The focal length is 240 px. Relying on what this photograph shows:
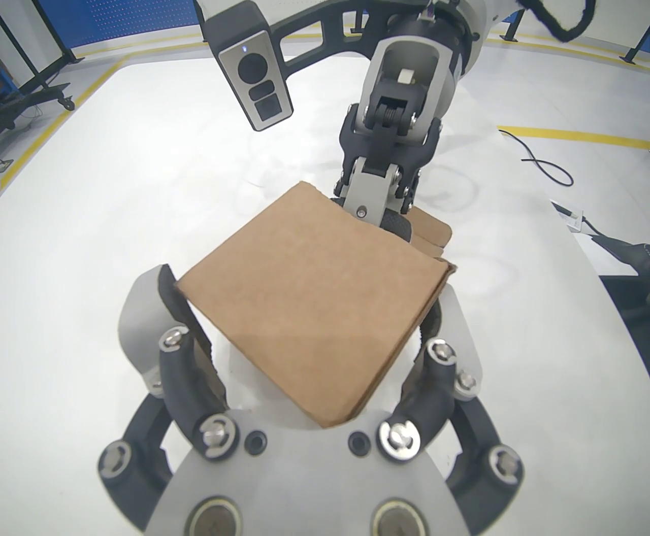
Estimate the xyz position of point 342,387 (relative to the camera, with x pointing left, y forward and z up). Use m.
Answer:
(-0.011, 0.086, -0.041)

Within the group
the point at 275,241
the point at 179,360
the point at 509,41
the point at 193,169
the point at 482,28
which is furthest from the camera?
the point at 509,41

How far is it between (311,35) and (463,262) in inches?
114.15

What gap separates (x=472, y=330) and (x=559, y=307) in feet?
0.259

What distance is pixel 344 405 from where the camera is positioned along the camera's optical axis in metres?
0.083

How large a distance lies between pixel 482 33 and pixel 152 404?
24.4cm

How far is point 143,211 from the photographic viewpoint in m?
0.225

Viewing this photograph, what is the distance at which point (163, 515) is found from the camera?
0.045 metres

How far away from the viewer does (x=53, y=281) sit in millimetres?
185

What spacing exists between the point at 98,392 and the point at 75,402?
1.6cm

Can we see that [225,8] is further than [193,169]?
No

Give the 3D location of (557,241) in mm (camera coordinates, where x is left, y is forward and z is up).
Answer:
(-227, 209, 29)

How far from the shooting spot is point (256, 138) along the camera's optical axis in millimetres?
285

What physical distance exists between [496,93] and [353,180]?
2.215 metres

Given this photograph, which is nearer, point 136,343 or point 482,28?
point 136,343

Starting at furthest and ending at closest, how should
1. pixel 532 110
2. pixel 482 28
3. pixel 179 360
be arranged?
1. pixel 532 110
2. pixel 482 28
3. pixel 179 360

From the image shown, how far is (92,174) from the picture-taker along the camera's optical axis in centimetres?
25.4

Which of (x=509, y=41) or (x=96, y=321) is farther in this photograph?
(x=509, y=41)

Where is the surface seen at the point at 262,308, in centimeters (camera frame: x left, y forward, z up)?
(1.8, 9.0, -1.3)

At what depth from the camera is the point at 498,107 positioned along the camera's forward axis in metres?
1.444

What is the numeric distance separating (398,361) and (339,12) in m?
0.222

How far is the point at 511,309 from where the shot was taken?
0.175 m

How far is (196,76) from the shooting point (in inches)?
14.75
